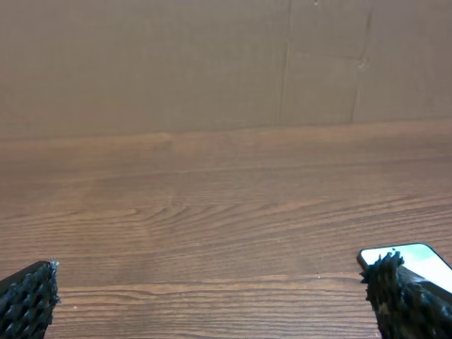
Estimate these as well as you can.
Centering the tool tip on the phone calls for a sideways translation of 0.212 meters to the right.
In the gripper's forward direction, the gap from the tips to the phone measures 0.153 meters.
